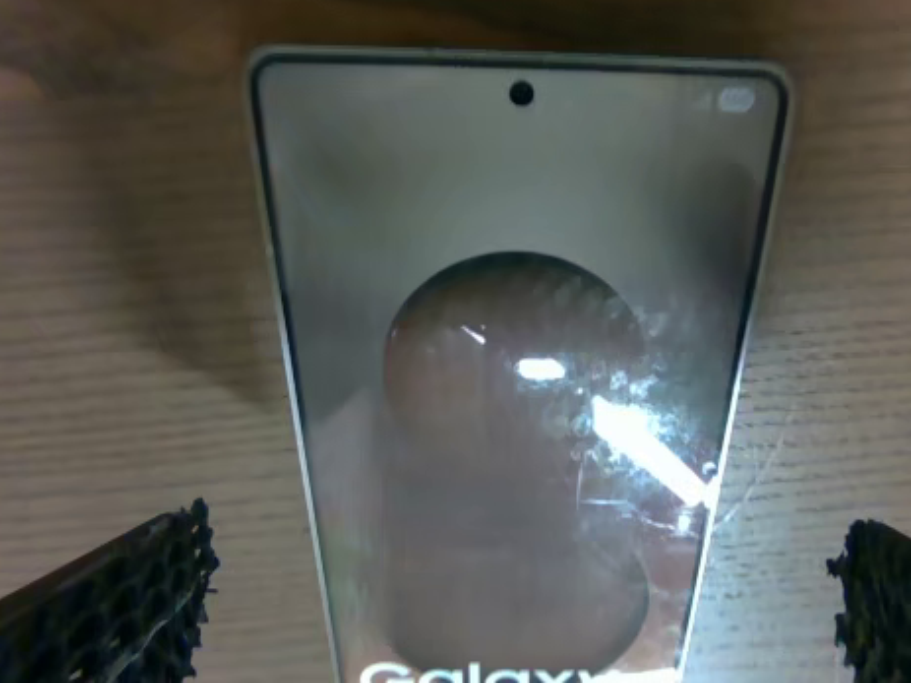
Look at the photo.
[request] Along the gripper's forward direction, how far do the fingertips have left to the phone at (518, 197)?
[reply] 2.3 centimeters.
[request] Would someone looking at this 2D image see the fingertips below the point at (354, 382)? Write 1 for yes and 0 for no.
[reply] 1.
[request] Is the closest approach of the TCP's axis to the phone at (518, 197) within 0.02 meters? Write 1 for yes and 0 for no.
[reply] 0
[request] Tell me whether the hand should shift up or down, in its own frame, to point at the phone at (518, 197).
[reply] Up.
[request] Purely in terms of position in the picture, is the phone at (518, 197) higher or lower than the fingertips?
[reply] Higher.
